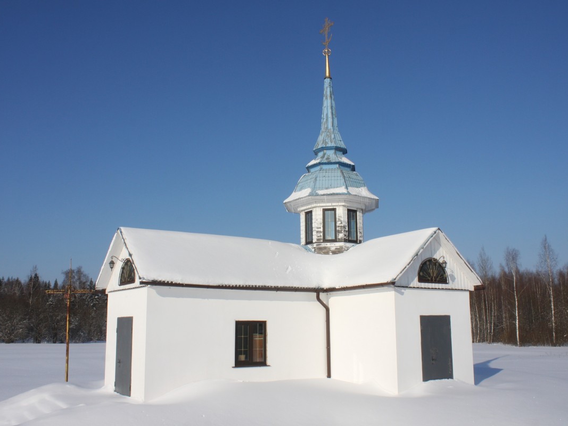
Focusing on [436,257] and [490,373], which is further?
[490,373]

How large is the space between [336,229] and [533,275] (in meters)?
55.3

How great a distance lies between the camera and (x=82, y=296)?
6380cm

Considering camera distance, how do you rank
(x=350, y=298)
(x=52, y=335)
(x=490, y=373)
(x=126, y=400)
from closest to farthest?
1. (x=126, y=400)
2. (x=350, y=298)
3. (x=490, y=373)
4. (x=52, y=335)

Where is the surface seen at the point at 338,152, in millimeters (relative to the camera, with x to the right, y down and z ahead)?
(2404, -2670, 23118)

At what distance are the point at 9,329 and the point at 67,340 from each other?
119 feet

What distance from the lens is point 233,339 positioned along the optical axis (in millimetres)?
15116

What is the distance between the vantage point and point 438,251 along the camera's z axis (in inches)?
640

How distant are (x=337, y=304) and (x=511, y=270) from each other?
140 ft

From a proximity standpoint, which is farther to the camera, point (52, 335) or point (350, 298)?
point (52, 335)

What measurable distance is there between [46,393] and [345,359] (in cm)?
853

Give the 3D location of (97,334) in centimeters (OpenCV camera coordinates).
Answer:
(-1923, 1256, 5472)

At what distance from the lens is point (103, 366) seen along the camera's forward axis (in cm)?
2745

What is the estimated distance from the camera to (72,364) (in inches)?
1105

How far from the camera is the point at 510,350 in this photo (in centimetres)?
3688

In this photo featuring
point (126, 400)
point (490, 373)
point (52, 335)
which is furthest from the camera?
point (52, 335)

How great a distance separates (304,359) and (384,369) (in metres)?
2.77

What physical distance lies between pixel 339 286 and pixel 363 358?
2.27 m

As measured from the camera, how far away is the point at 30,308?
51459mm

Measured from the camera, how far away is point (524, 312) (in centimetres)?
5053

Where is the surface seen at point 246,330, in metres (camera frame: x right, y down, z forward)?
(-1.10, 3.47, 15.57)

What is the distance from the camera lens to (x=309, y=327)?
16.7m
